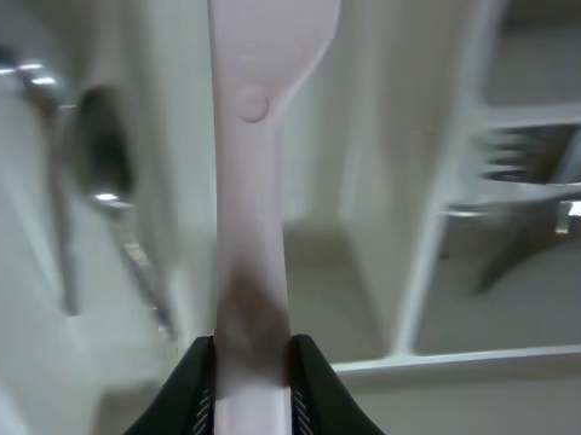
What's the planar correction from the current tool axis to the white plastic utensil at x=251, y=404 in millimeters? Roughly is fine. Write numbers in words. Left zero millimetres, then down three millimetres.
